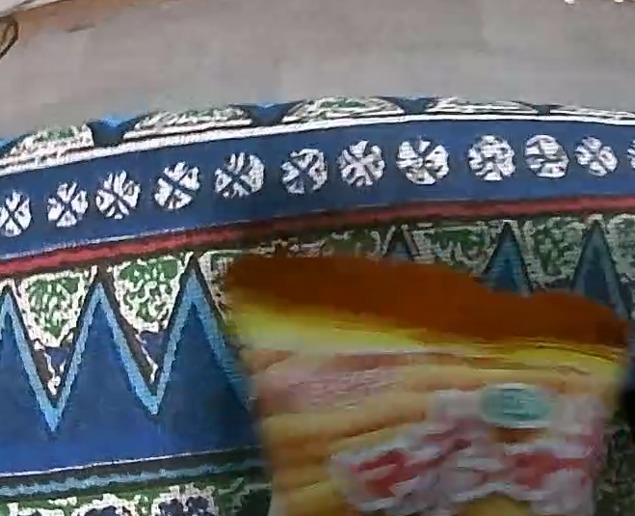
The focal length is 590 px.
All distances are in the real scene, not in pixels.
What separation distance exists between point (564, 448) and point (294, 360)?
4.6 cm

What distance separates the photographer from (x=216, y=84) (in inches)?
25.92

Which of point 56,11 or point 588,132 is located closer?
point 588,132

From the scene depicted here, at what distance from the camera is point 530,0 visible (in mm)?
705

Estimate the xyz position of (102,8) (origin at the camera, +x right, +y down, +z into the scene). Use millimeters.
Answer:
(-289, -334, 699)

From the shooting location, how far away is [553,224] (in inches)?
5.39

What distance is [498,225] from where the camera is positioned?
0.14 meters

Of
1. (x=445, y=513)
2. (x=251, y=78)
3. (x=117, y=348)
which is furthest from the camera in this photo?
(x=251, y=78)

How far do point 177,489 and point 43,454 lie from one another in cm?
3.3

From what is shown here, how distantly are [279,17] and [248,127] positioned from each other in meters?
0.61

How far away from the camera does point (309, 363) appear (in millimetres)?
90

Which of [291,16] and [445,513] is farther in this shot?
[291,16]

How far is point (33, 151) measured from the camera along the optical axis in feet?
0.46

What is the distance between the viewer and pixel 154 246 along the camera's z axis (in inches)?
5.26

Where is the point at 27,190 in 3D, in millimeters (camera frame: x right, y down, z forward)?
(-73, -19, 135)

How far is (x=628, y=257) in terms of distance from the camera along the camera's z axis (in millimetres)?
136

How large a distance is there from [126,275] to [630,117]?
137 mm

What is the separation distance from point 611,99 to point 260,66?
42.3 centimetres

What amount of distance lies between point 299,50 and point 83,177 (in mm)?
582

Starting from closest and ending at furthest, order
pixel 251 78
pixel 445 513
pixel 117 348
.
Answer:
1. pixel 445 513
2. pixel 117 348
3. pixel 251 78

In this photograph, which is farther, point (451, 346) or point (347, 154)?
point (347, 154)

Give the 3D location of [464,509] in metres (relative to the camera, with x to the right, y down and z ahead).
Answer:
(0.022, 0.039, 0.084)

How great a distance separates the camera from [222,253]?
13.4 centimetres
